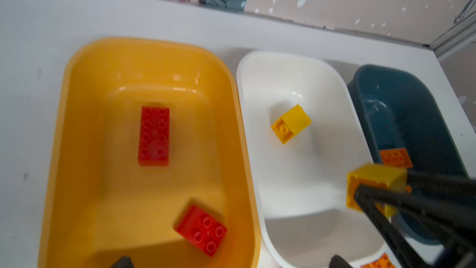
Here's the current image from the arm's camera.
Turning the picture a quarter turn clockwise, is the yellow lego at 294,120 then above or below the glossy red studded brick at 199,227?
Below.
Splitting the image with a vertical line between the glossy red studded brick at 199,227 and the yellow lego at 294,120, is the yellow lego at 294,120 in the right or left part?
Right.
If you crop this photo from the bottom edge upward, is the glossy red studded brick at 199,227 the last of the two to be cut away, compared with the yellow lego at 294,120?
No.
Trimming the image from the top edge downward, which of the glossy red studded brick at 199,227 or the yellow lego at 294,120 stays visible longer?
The glossy red studded brick.
